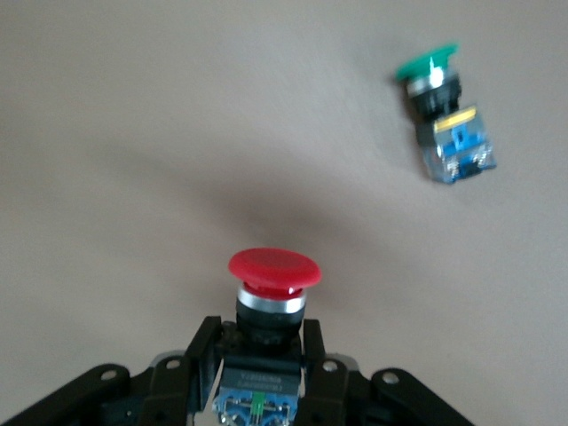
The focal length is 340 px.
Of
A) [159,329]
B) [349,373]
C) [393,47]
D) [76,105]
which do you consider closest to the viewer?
[349,373]

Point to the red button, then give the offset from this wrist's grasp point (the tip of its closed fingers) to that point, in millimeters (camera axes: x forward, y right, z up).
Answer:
(274,271), offset (-23, 6, 36)

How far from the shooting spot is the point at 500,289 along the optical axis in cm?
25.4

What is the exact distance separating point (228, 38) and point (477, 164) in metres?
0.183

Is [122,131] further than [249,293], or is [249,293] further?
[122,131]

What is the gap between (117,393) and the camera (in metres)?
0.105

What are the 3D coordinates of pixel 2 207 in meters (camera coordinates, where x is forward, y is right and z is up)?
(0.271, -0.226, 0.006)

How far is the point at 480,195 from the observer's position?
0.794ft

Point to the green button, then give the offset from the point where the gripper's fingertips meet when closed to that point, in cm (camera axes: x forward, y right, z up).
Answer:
(442, 112), offset (4.6, 10.7, 12.3)

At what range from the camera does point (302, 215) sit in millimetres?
254

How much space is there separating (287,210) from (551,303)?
0.684 feet

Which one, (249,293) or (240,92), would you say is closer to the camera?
(249,293)

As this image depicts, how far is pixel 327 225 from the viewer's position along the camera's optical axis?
0.254m

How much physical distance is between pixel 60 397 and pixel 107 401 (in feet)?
0.045

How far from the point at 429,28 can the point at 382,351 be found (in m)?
0.235

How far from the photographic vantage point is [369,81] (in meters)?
0.233

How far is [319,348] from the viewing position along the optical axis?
13.1 centimetres

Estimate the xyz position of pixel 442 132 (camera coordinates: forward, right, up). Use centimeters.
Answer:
(20.7, 9.4, 4.9)

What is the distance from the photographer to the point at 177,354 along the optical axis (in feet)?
0.406
